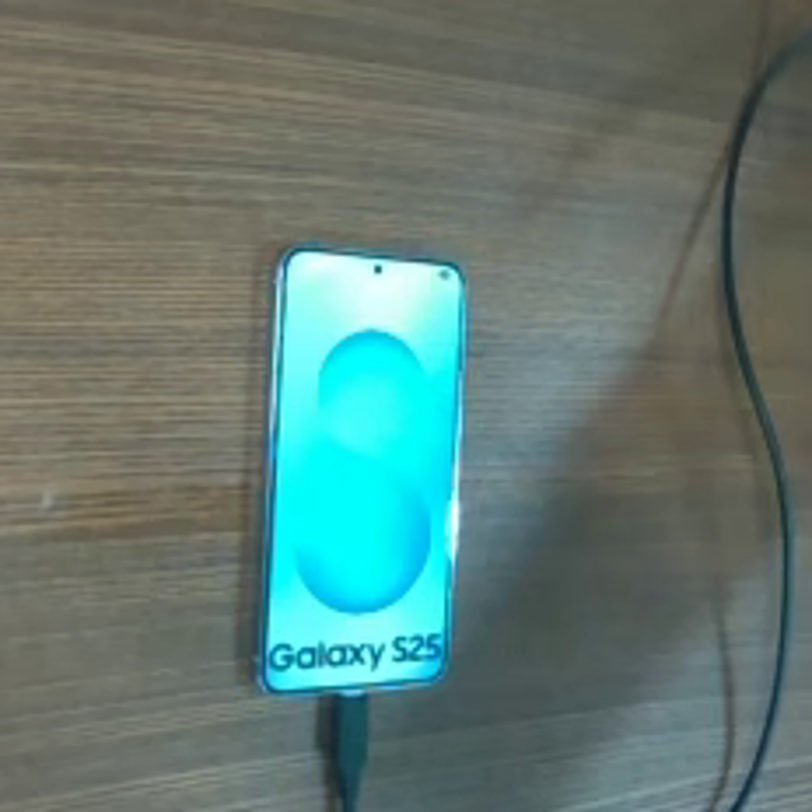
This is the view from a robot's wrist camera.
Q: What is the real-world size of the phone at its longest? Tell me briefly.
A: 14.4 centimetres.
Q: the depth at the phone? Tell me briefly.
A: About 38.3 centimetres.
